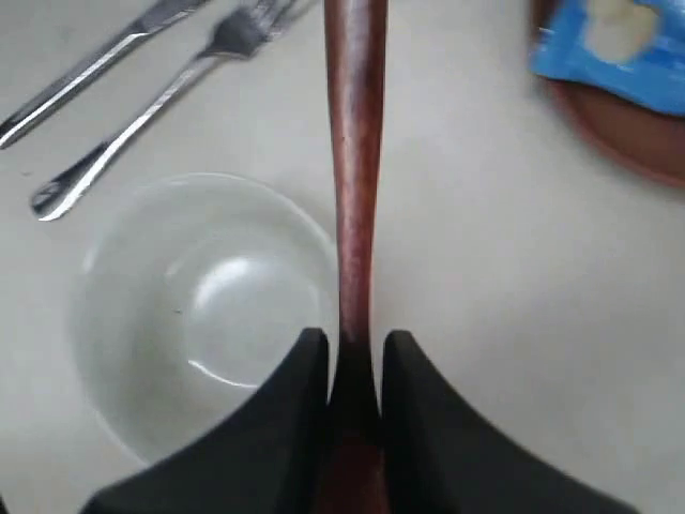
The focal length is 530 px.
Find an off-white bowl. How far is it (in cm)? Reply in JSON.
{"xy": [198, 311], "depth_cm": 27.2}
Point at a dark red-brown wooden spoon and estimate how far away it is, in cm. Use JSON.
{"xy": [355, 161], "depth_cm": 10.3}
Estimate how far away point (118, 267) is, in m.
0.246
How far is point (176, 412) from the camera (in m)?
0.262
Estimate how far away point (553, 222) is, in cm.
24.4
